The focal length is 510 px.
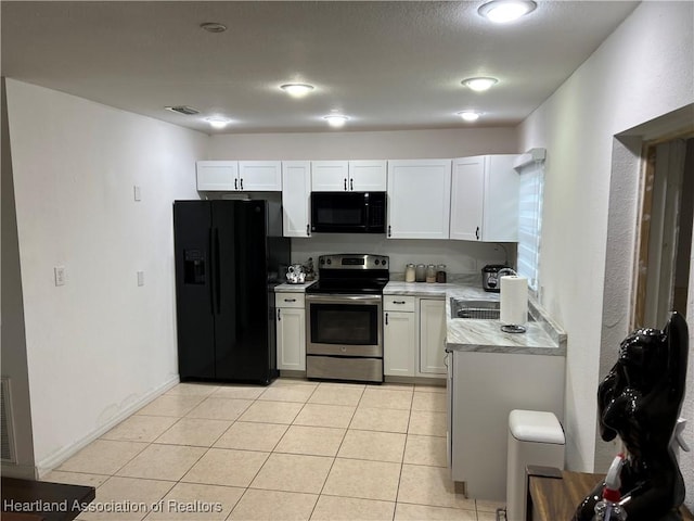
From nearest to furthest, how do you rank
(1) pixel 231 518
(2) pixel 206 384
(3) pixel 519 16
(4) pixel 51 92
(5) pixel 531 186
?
(3) pixel 519 16 → (1) pixel 231 518 → (4) pixel 51 92 → (5) pixel 531 186 → (2) pixel 206 384

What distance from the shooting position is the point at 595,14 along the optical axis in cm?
191

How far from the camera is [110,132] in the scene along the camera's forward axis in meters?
3.78

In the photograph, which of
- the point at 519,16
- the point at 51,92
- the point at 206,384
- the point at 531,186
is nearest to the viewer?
the point at 519,16

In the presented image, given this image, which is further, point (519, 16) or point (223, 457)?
point (223, 457)

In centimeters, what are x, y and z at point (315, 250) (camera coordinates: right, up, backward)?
(-34, 11, -546)

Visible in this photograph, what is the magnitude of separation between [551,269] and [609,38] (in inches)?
55.9

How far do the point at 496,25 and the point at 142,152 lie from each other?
3139 mm

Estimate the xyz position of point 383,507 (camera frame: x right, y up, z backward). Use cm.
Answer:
(20, -135, -280)

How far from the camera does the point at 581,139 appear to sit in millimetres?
2545

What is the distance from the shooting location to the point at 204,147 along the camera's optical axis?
17.6 feet

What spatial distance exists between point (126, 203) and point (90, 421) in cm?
163

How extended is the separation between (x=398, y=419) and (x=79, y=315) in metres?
2.43

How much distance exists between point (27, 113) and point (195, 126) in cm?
189

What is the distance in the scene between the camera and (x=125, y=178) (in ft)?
13.0

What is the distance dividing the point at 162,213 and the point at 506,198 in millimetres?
3016

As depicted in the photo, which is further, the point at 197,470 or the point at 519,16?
the point at 197,470

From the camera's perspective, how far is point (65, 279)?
3.33m

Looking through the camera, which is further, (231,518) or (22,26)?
(231,518)

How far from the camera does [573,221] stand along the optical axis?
8.69ft

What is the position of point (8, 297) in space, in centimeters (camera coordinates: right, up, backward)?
(-199, -22, -300)

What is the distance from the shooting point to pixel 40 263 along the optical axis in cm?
312

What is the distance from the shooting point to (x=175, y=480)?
310 cm
